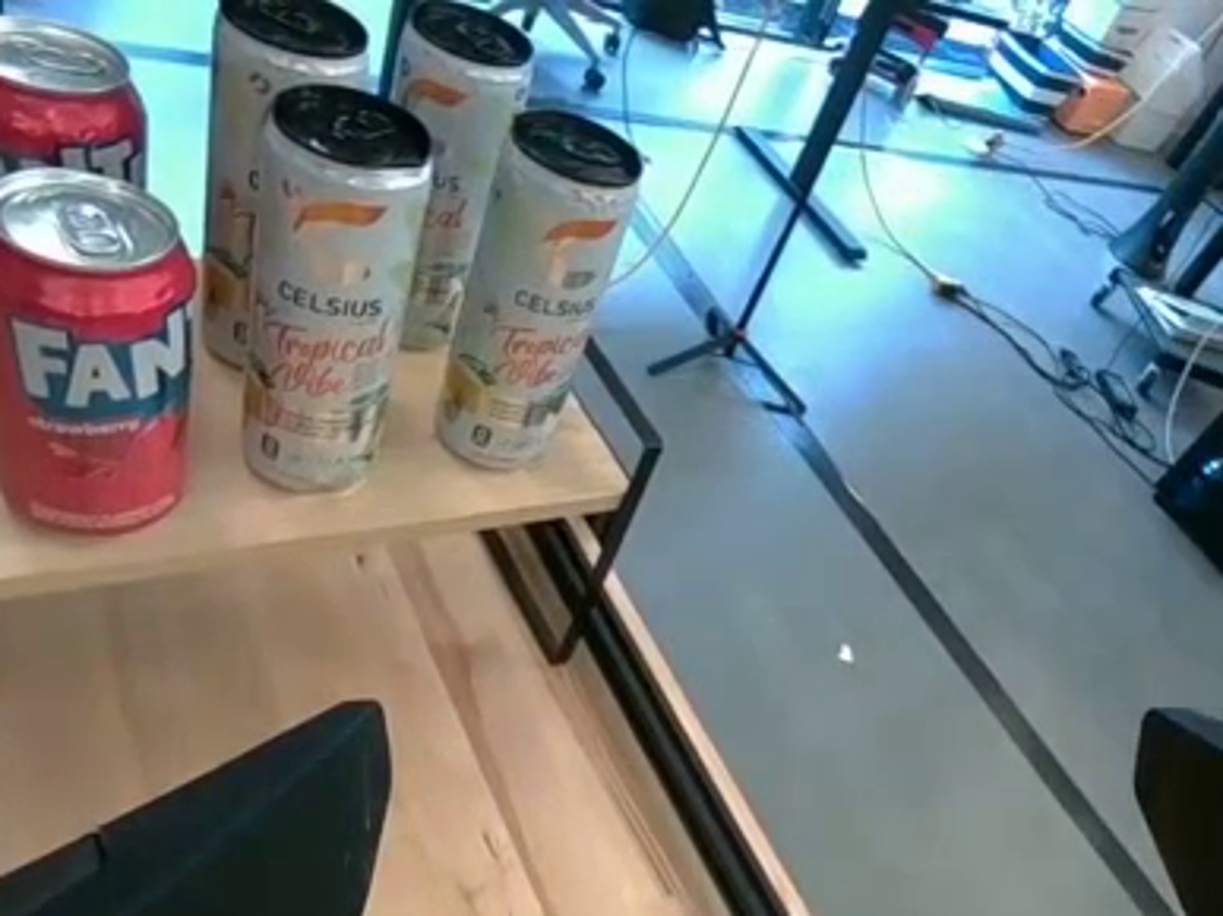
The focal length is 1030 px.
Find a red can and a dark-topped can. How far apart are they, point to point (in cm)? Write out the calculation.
Red can: pixel (45, 108), depth ≈ 36.1 cm
Dark-topped can: pixel (570, 168), depth ≈ 39.2 cm
Offset across the image ≈ 18.4 cm
Depth offset = 39.2 - 36.1 = 3.1 cm
Straight-line distance = √(offset across the image² + depth offset²) = √(18.4² + 3.1²) = 18.7 cm
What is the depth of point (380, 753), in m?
0.10
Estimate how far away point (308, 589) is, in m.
0.59
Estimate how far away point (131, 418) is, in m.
0.35
